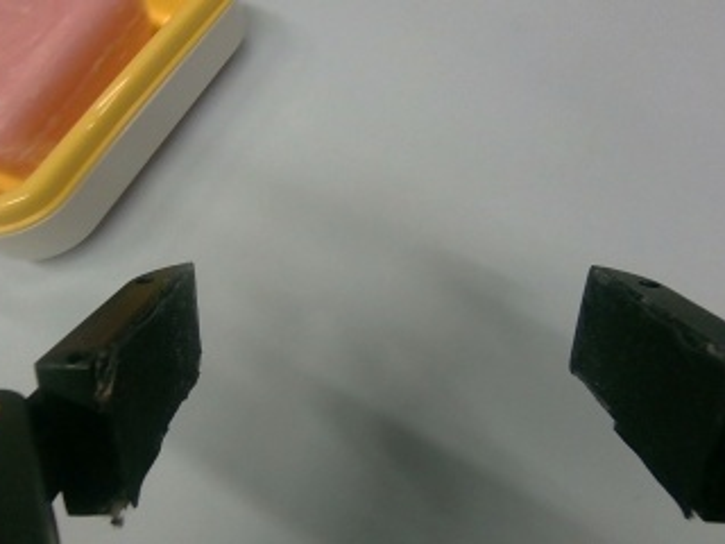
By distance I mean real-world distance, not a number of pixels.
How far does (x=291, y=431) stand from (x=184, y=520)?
0.122 ft

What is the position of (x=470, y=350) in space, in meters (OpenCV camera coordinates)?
(0.033, 0.024, 0.155)

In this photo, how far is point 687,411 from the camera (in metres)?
0.07

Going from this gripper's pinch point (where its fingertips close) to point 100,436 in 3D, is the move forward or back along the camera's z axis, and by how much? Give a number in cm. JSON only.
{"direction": "back", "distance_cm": 4.9}

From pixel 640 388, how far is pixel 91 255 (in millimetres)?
161

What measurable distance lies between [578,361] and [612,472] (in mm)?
68

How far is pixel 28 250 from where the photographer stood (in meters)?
0.14

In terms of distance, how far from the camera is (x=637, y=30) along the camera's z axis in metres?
0.21

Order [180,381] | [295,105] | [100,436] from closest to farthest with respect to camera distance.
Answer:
[100,436]
[180,381]
[295,105]

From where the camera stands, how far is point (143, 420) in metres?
0.07

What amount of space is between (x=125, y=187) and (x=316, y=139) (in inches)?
2.73

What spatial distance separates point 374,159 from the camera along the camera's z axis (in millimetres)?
181

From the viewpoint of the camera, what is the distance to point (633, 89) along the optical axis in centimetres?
19.9

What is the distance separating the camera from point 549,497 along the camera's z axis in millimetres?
140

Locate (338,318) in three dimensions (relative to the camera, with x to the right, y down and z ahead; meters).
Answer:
(-0.008, 0.015, 0.157)

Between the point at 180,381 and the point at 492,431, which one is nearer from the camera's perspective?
the point at 180,381

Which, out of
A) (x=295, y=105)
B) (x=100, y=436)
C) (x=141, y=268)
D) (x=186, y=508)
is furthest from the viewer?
(x=295, y=105)

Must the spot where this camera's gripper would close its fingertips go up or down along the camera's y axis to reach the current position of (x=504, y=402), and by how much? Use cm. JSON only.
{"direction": "down", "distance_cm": 3.2}

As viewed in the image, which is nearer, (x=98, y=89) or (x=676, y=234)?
(x=98, y=89)

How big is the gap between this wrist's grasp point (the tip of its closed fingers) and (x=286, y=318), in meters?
0.05

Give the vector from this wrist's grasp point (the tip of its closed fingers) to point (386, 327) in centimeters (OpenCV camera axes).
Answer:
(0.4, 1.1, 4.4)

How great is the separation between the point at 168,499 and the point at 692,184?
20.3 cm

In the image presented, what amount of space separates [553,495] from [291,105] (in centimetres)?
15.9

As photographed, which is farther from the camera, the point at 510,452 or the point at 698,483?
the point at 510,452

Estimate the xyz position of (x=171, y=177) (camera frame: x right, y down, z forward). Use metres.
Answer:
(-0.070, -0.034, 0.175)

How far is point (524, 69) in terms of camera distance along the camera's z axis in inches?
7.92

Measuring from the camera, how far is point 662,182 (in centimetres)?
18.2
